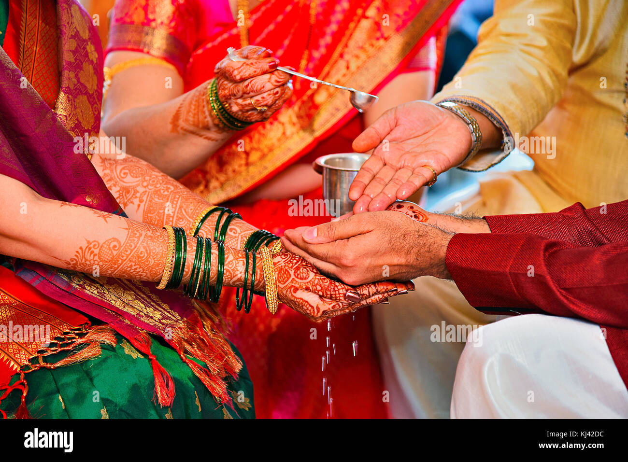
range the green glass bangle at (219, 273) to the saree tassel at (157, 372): 0.118 m.
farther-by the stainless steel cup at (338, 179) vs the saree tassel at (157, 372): 0.175 m.
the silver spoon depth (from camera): 1.026 m.
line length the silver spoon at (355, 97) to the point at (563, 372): 0.441 m.
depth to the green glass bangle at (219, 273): 0.848 m.
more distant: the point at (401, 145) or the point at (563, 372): The point at (401, 145).
